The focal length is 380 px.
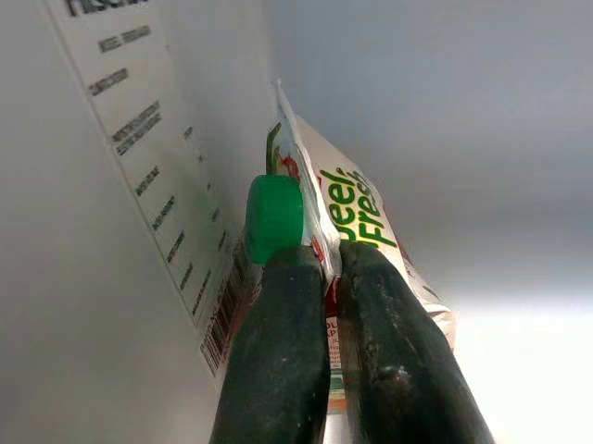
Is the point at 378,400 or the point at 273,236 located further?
the point at 273,236

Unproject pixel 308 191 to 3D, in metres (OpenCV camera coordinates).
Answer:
(0.003, -0.007, 0.105)

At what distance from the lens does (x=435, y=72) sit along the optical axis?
0.193 meters

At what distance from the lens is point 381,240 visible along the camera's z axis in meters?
0.105

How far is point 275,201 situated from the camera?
0.106m

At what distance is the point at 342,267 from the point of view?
0.087 m

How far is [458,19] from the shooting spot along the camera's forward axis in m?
0.177

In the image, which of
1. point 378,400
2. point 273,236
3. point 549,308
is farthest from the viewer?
point 549,308

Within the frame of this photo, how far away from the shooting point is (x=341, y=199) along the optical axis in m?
0.107

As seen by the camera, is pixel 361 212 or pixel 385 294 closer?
pixel 385 294

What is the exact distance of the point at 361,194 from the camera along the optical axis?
0.112 meters

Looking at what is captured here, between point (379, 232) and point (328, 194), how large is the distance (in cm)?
1.8

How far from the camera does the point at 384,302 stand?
0.068 meters

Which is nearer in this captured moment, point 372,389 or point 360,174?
point 372,389

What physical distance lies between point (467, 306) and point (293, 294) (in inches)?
6.10

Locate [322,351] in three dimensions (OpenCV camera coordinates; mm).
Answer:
(4, 22, 61)

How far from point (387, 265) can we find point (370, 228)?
0.028 m

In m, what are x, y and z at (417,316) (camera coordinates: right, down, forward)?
(0.022, 0.018, 0.068)

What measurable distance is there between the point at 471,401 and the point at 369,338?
0.059 feet

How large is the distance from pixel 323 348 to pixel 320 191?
0.175 ft

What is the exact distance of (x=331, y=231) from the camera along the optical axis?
0.096 m

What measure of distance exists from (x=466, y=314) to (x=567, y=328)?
0.045 metres

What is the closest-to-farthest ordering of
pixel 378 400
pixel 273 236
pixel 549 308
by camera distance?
1. pixel 378 400
2. pixel 273 236
3. pixel 549 308
